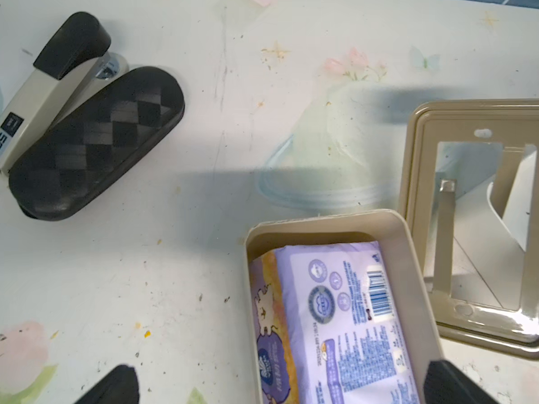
Dragging the mouse pointer from the stapler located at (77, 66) to the lid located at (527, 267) in this image, which way would it move, right or left?
A. left B. right
Answer:
B
To carry the lid over to the stapler, should the arm head toward the right side of the frame?
A. no B. yes
Answer:
A
If the black case located at (89, 149) swapped spots with whatever lies at the centre of the frame, would the black case located at (89, 149) head left or right?
A. left B. right
Answer:
B
